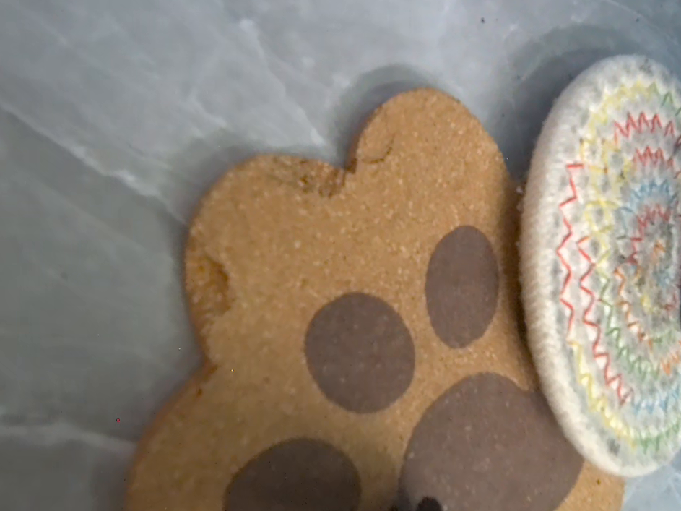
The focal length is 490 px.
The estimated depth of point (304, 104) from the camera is 10 cm.
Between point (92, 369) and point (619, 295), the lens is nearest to point (92, 369).
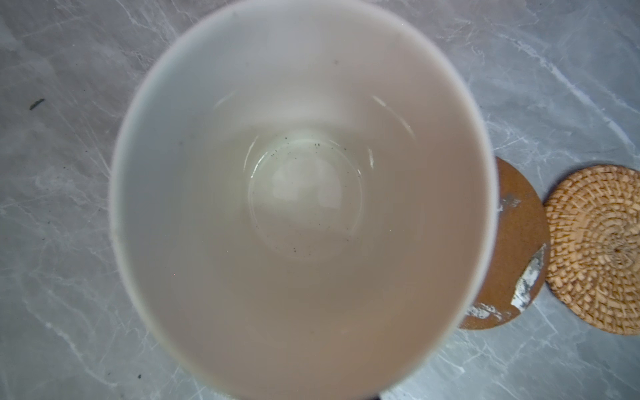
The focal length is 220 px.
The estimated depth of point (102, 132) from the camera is 16 cm.
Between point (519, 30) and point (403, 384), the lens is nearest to point (403, 384).
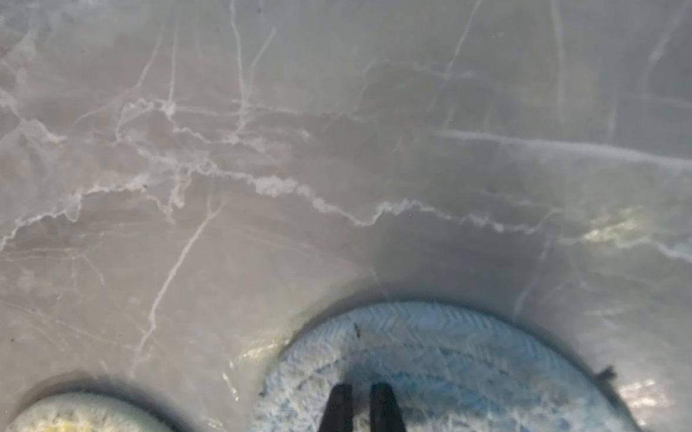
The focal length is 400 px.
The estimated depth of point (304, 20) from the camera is 9 cm.
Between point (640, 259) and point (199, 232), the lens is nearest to point (640, 259).
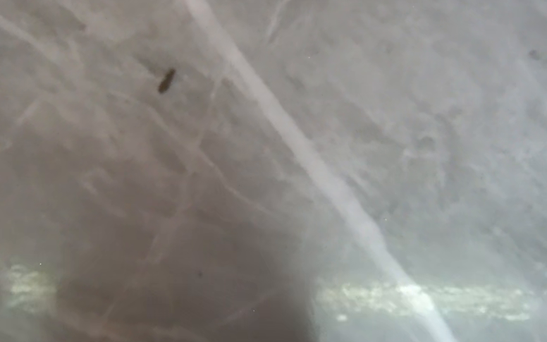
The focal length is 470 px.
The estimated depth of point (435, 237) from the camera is 10 cm.
